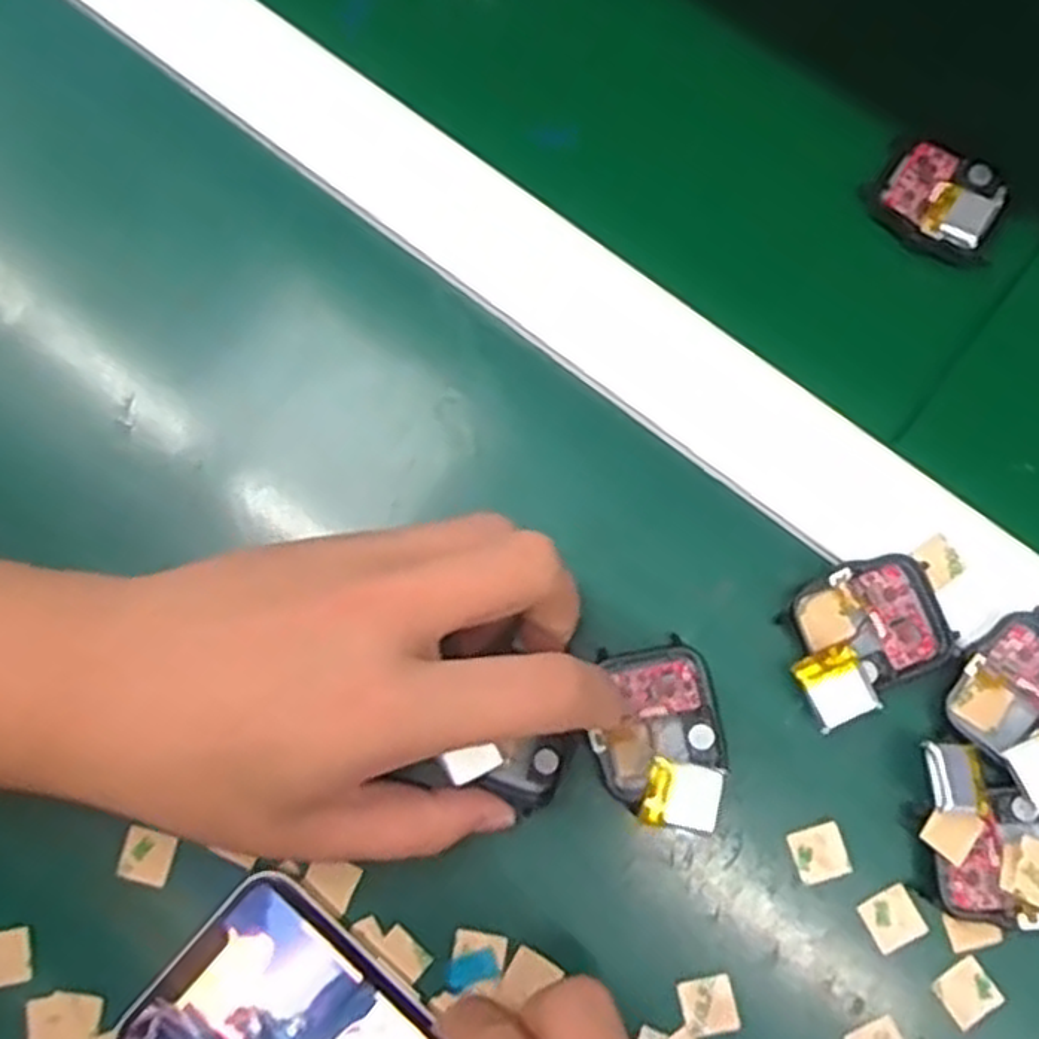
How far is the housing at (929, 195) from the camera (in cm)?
33.0
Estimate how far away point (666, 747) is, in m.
0.28
